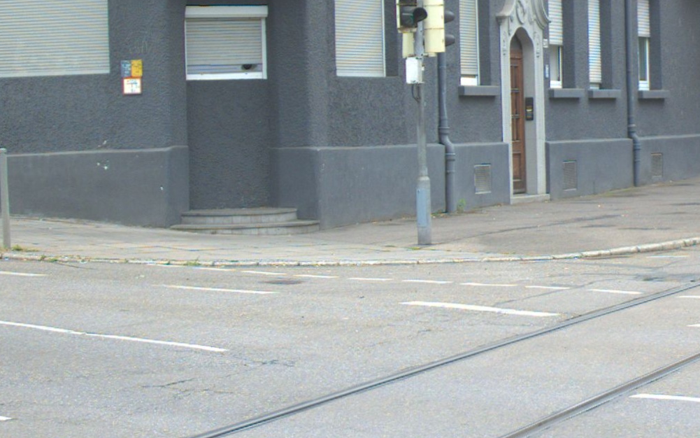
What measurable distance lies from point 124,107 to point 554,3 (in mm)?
9700

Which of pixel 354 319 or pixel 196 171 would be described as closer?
pixel 354 319

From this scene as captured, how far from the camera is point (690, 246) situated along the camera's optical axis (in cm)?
2658

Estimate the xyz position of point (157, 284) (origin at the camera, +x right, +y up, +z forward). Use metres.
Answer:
(-1.63, -0.55, 20.40)

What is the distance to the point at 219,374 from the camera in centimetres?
1390

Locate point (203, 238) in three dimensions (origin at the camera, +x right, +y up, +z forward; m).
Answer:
(-1.62, -0.22, 26.77)

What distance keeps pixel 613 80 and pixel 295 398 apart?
1067 inches

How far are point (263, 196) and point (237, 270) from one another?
632 centimetres

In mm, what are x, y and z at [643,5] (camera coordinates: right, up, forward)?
(4975, 3594, 40424)

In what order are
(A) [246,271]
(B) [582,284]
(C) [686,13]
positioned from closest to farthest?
(B) [582,284] < (A) [246,271] < (C) [686,13]

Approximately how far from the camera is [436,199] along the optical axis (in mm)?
31702

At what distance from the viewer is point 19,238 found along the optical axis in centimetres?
2599

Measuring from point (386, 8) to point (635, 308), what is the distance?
13.0 metres

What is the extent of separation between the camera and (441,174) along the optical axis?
1071 inches

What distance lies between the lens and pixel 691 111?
42989 millimetres

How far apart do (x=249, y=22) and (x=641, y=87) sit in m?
12.6

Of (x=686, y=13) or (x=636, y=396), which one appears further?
(x=686, y=13)

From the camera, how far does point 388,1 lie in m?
30.9

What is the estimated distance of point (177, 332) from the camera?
1627 cm

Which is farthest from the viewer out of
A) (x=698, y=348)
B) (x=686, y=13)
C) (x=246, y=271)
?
(x=686, y=13)

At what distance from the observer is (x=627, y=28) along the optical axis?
39960 millimetres

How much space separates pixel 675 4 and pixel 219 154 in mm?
15680
